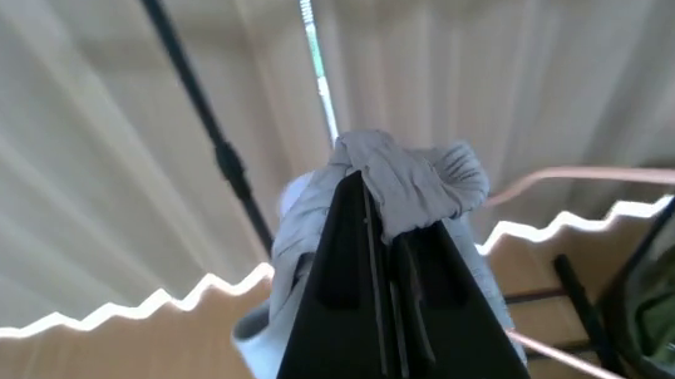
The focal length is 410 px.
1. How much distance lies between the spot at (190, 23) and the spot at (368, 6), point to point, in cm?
28.3
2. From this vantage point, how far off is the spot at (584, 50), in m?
0.779
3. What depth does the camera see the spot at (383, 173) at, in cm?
10.4
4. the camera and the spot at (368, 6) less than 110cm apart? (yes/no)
yes
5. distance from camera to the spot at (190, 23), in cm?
63.7
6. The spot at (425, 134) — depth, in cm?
89.3
